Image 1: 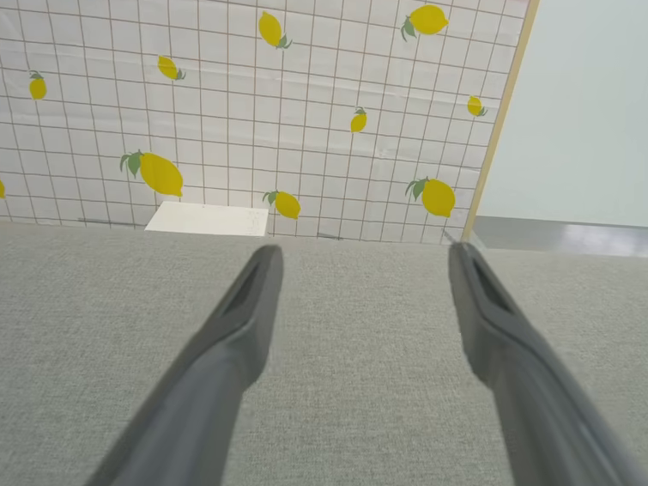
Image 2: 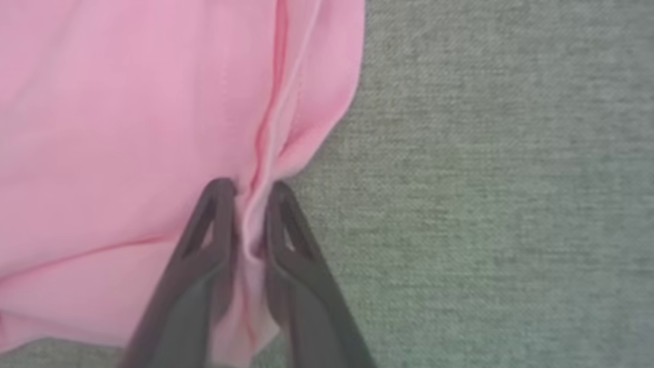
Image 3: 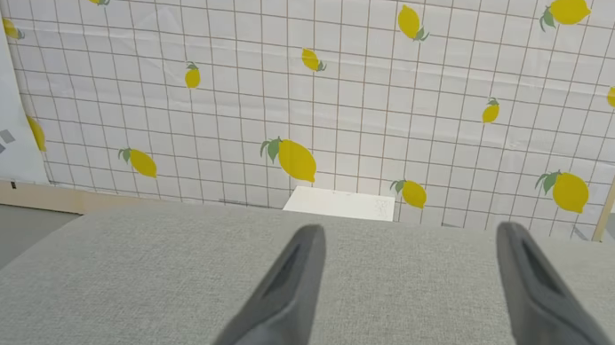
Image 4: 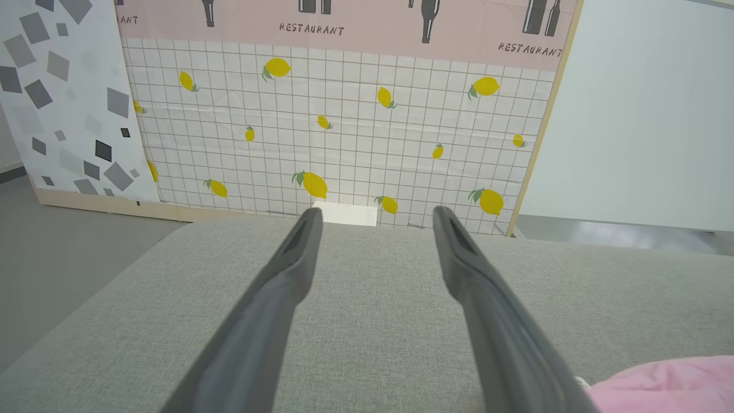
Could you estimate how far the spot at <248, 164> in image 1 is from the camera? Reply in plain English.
Roughly 84.7 cm.

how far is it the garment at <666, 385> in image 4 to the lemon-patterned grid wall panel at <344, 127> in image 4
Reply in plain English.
My estimate is 78.4 cm.

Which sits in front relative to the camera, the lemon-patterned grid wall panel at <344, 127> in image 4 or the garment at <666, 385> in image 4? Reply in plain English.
The garment, by the look of it.

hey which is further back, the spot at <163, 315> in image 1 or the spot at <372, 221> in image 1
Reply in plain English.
The spot at <372, 221> in image 1 is deeper.

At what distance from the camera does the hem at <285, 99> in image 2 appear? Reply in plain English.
Its depth is about 10.0 cm.

